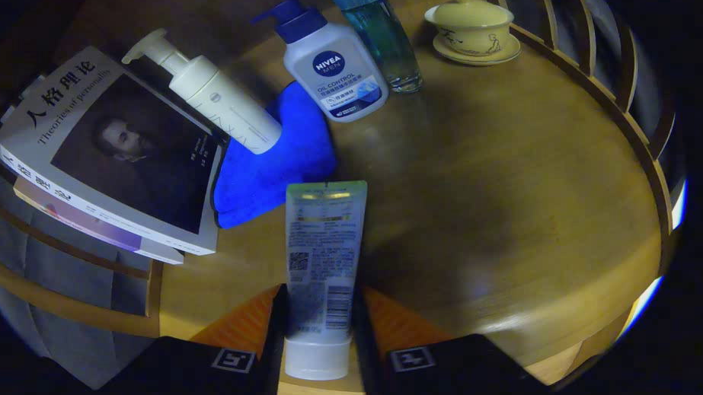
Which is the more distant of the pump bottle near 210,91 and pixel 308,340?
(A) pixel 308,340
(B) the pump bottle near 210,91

B

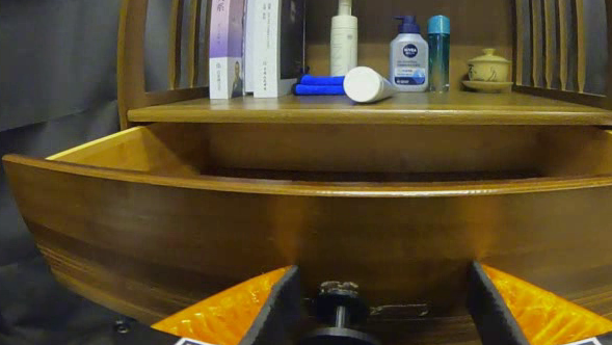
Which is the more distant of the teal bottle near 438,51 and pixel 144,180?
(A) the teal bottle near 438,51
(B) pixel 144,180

A

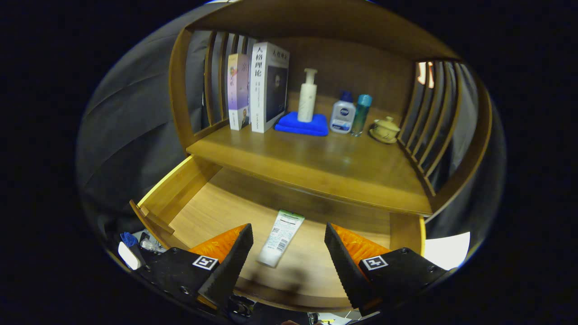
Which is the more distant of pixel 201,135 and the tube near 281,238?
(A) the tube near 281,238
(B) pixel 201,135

B

